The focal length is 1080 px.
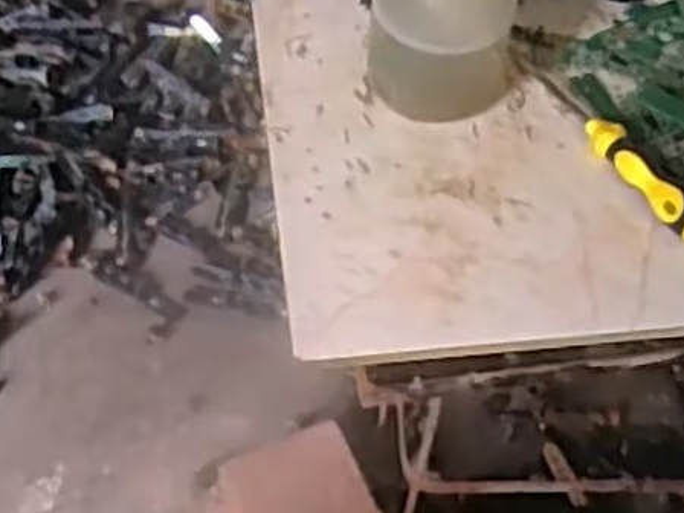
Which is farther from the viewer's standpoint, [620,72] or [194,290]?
[194,290]

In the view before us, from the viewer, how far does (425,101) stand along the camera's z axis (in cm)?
55.8

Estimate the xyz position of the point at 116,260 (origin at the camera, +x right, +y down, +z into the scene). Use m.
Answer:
(-0.210, 0.003, 1.020)

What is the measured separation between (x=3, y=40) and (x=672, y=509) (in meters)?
0.80

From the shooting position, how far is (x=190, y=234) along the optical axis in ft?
3.40

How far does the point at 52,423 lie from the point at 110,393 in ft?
0.18

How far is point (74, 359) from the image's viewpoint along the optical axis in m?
0.96

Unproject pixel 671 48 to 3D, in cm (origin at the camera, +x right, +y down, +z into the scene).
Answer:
(18.3, -11.6, 59.5)

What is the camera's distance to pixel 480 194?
54.0cm

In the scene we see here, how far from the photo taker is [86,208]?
1033mm

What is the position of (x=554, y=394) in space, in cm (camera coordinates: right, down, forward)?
(18.9, 12.2, 95.8)

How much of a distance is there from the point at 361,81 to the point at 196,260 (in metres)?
0.48

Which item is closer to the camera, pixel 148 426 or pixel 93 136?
pixel 148 426

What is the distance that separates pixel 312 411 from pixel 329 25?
1.407 feet

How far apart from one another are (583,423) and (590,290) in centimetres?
46.5

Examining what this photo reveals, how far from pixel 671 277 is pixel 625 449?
0.45m

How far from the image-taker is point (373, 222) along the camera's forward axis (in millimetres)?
523

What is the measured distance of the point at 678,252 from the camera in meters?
0.52

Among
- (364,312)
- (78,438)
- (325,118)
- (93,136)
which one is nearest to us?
(364,312)

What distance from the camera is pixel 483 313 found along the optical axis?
19.54 inches

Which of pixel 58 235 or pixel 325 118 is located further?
pixel 58 235

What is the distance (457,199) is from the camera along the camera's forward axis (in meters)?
0.54

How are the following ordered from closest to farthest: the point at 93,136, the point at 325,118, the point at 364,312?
the point at 364,312 → the point at 325,118 → the point at 93,136
